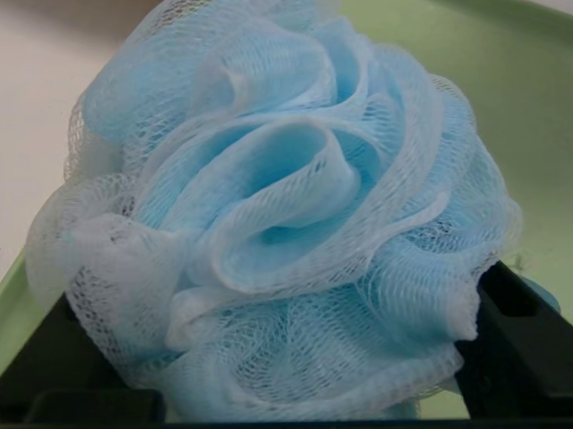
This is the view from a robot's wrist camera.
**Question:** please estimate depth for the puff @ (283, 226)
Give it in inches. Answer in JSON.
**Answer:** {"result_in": 2.8}

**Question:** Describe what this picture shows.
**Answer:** A ruffled light blue mesh bath puff sits over a green surface, with dark gripper fingers at the lower left and right edges.

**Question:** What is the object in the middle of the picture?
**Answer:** A light blue mesh bath puff

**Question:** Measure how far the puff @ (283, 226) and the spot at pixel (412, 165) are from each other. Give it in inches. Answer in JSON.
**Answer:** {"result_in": 1.1}

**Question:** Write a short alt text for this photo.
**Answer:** Light blue bath puff between gripper fingers

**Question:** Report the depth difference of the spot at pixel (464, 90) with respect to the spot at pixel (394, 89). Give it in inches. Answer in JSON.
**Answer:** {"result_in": 5.0}

